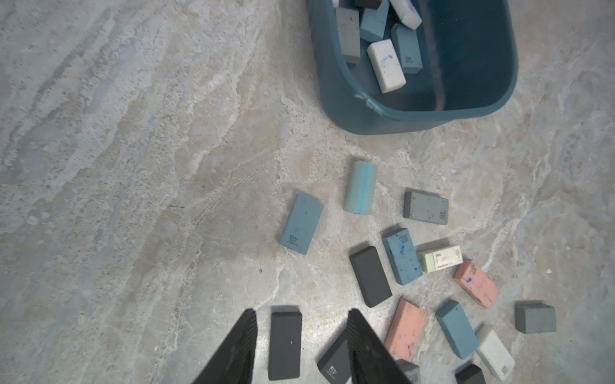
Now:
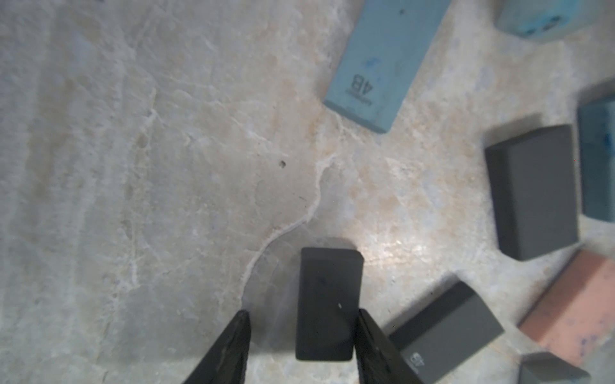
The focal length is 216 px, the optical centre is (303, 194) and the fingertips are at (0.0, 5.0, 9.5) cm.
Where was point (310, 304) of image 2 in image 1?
[276, 343]
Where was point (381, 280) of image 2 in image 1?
[312, 327]
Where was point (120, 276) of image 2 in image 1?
[167, 343]
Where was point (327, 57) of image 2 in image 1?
[279, 224]
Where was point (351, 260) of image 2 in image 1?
[296, 316]
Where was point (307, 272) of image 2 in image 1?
[274, 325]
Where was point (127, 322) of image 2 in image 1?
[166, 375]
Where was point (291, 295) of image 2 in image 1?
[265, 341]
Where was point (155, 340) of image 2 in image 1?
out of view
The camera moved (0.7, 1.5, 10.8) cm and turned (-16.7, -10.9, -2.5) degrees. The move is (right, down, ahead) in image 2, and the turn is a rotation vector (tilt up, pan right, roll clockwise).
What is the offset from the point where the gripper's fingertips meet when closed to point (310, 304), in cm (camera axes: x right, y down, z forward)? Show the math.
Same point in image 1: (276, 343)
Lens distortion: small, but non-square pixels can throw off triangulation
Depth by eye ≈ 8.5 cm
Right of the camera ≈ 0.3 cm
Down from the camera ≈ 4.0 cm
From the fingertips = (right, down, depth) − fingertips = (0.3, 4.0, 8.5) − (0.0, 5.0, 9.5) = (0.3, -1.0, -1.0) cm
Between the fingers? maybe
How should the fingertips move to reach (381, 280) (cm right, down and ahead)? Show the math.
Same point in image 1: (312, 327)
Lens distortion: small
With the camera's turn undone = (312, 327) rotated by (16.7, 10.9, 2.5) degrees = (347, 254)
Parallax in x = 347 − 381 = -34 px
Pixels from centre = 347 − 303 = 44 px
Depth = (focal length × move right − pixels from centre × move ahead) / parallax = (216 × 0.7 − 44 × 10.8) / (-34) = (151.2 − 475.2) / (-34) = -324 / (-34) = 9.5 cm
Right of the camera ≈ 3.5 cm
Down from the camera ≈ 3.5 cm
From the fingertips = (right, down, depth) − fingertips = (3.5, 3.5, 9.5) − (0.0, 5.0, 9.5) = (3.5, -1.5, 0.0) cm
Between the fingers? maybe
